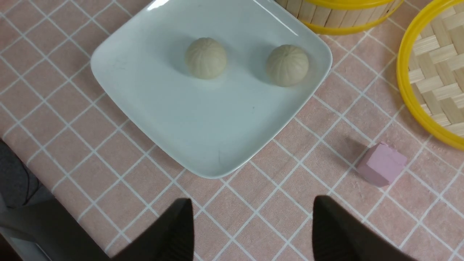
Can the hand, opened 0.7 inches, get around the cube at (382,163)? No
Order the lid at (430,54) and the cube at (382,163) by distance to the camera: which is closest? cube
